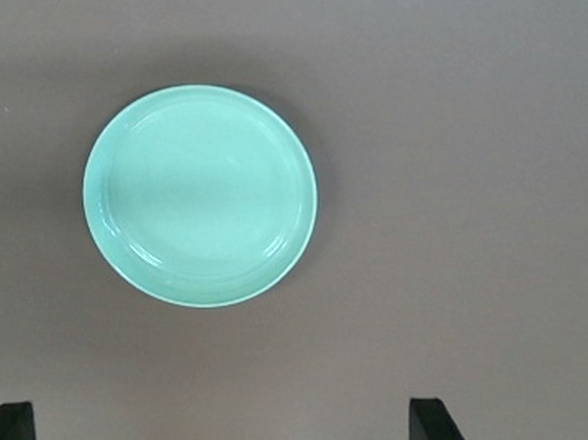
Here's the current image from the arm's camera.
(1) What's the distance from the claw tips to the round pale green plastic plate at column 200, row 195?
Solution: 0.402 metres
